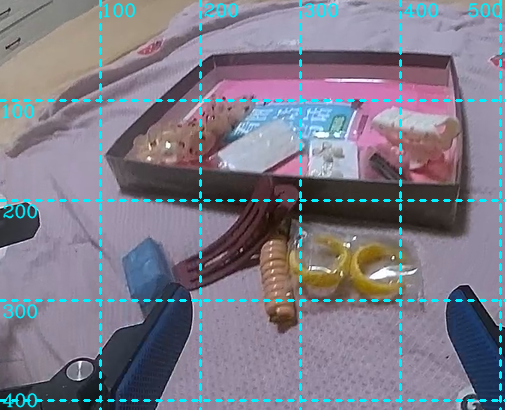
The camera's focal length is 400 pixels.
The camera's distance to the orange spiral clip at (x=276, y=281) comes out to 238 mm.
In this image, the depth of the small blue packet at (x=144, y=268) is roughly 259 mm.
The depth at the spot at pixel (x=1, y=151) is 529 mm.
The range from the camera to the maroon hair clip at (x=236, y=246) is 269 mm.
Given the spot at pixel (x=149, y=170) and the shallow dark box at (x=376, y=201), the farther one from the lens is the spot at pixel (x=149, y=170).
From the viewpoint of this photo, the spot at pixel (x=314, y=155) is 320 mm away.
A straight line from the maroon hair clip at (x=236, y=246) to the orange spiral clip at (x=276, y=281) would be 44 mm long.
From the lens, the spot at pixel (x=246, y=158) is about 336 mm away.
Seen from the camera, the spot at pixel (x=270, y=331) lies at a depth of 229 mm.
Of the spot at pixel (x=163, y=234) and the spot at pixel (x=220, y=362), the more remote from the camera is the spot at pixel (x=163, y=234).
